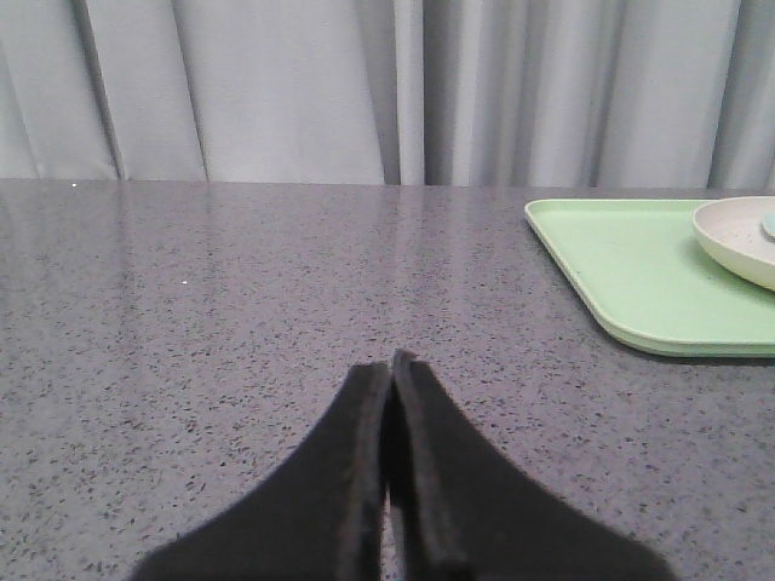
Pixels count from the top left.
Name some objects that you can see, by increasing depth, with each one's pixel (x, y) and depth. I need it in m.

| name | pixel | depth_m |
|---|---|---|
| green tray | [638, 266] | 0.416 |
| white bowl | [730, 231] | 0.461 |

